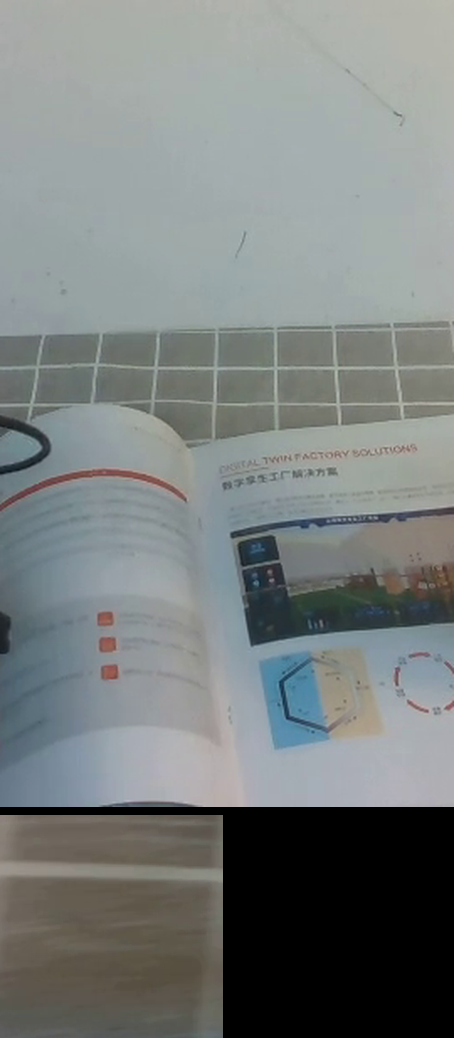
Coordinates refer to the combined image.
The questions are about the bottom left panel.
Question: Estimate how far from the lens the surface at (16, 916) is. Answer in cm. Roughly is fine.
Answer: About 11 centimeters from the camera.

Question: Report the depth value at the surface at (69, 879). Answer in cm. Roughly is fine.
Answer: Close to 11 centimeters.

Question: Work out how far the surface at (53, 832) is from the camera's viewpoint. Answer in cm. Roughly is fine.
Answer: The depth is 11 centimeters.

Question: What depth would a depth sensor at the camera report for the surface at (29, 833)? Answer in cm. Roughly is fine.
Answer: 11 centimeters from the camera.

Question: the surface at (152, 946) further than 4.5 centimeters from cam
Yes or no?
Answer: yes

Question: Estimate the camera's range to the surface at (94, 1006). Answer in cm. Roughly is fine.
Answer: Around 11 centimeters.

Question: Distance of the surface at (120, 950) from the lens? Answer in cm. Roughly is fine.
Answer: 11 centimeters.

